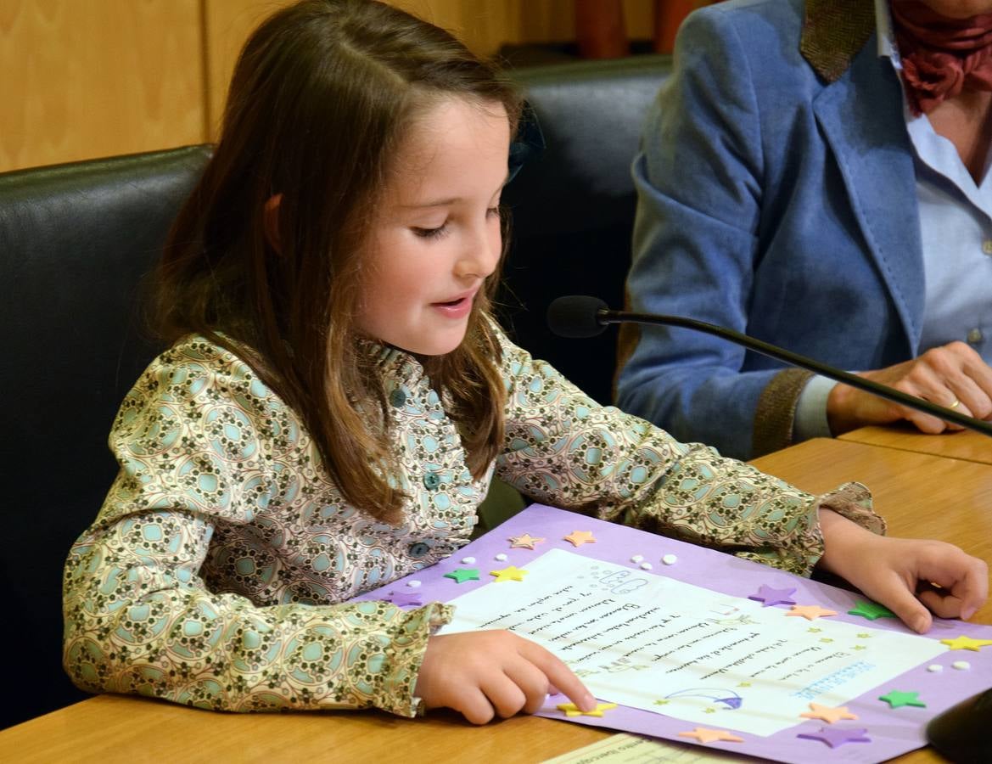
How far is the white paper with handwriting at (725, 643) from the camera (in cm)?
173.7
